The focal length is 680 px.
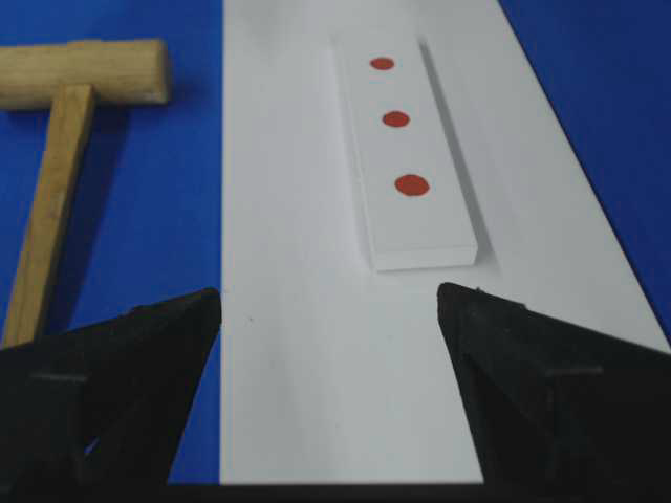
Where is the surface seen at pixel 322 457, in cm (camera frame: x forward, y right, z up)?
(29.9, -0.4, -8.6)

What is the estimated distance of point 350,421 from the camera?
31.0cm

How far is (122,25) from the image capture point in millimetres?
539

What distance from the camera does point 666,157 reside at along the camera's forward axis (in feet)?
1.384

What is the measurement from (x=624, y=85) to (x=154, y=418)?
1.452 ft

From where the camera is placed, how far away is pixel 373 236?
0.359m

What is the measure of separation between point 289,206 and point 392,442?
0.523ft

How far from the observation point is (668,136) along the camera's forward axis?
0.435m

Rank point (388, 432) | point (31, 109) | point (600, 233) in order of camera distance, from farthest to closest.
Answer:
point (31, 109) → point (600, 233) → point (388, 432)

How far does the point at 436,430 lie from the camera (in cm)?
30.6

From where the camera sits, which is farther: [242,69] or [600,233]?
[242,69]

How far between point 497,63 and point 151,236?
0.277m

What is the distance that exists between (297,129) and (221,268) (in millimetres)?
125

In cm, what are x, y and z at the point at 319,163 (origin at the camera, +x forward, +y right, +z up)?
(42.6, -0.7, 6.1)

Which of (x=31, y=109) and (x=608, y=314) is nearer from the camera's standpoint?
(x=608, y=314)

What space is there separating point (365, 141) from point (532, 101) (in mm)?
132

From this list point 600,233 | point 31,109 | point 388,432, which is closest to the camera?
point 388,432

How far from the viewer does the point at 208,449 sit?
11.96 inches

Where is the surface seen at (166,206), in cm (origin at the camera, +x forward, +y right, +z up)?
(40.5, -9.8, 3.2)

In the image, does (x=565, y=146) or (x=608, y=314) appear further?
(x=565, y=146)

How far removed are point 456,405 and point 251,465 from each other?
97 mm

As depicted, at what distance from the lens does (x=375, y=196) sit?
378mm

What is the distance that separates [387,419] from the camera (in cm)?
31.0
